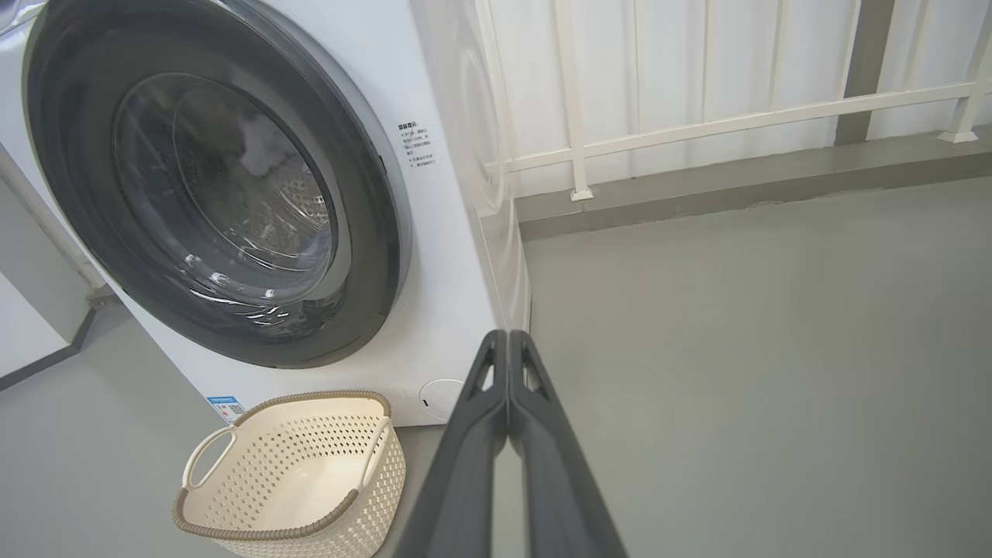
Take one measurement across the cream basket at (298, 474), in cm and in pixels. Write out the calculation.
Real span ≈ 30.6 cm
Endpoints: (183, 474), (404, 474)
Span in pixels = 404 - 183 = 221 px
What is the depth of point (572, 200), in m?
1.167
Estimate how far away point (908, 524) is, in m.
0.360
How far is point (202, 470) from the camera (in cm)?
52.4
